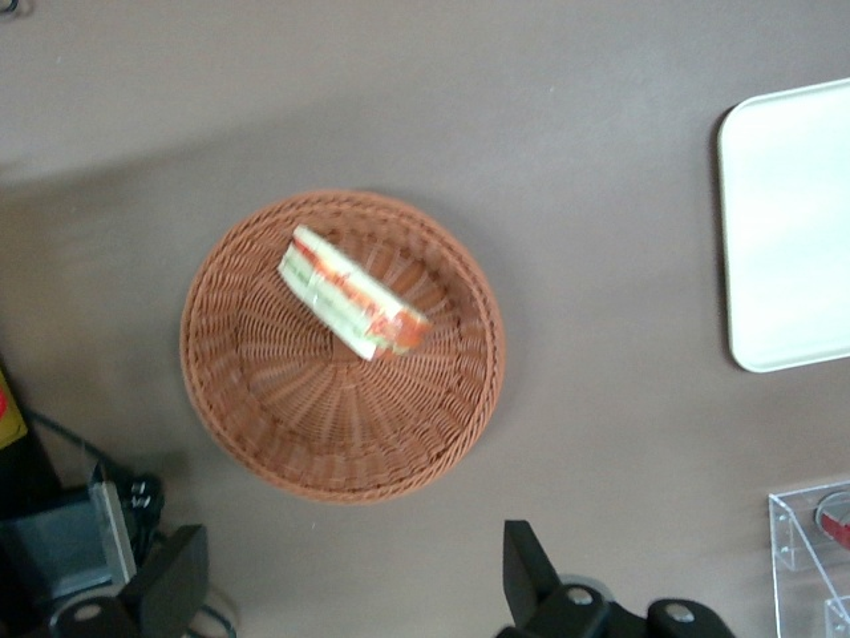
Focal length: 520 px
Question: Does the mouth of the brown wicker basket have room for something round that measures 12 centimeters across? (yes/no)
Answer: Yes.

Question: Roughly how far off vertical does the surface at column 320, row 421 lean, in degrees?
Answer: 82

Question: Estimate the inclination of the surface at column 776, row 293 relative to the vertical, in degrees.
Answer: 89

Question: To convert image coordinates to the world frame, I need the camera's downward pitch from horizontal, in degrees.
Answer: 81

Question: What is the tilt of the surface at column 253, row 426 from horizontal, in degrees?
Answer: 47

